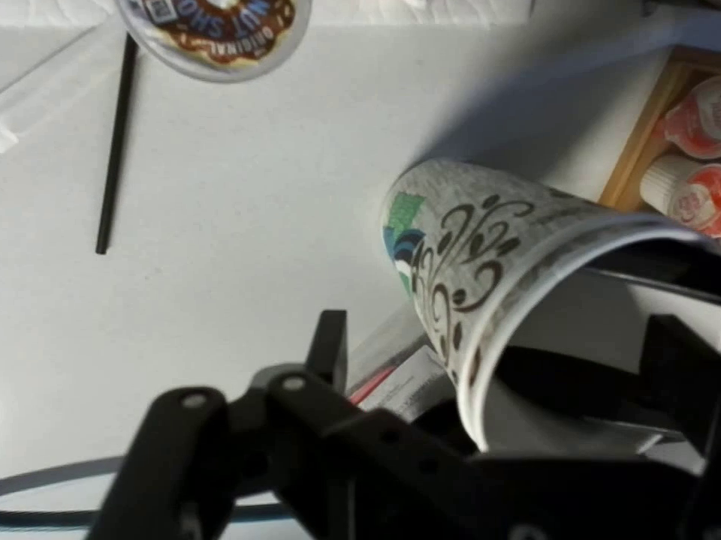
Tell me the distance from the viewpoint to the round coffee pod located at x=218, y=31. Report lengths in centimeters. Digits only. 15.3
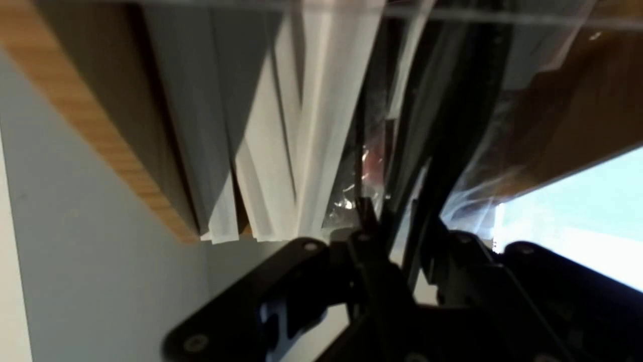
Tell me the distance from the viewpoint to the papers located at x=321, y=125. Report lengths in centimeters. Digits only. 13.7
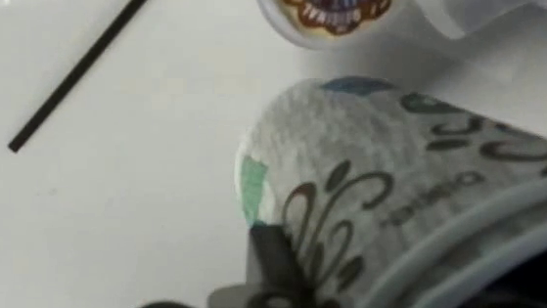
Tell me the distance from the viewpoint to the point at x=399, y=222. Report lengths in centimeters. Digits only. 13.1
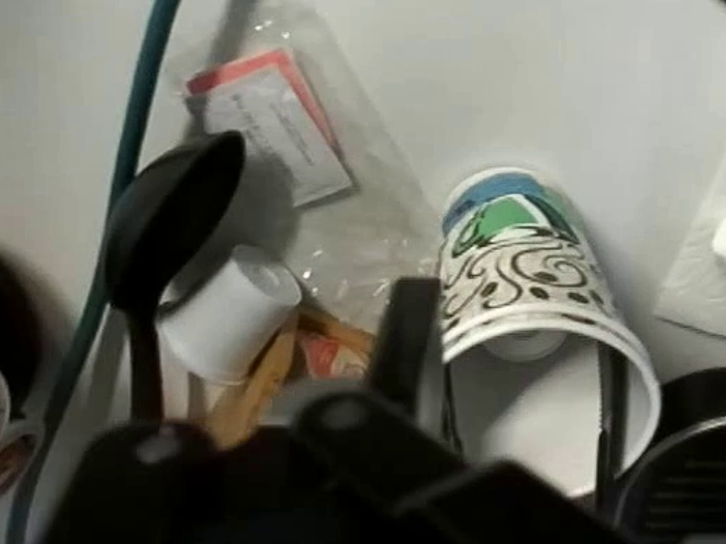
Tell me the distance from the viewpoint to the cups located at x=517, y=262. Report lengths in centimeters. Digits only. 36.7
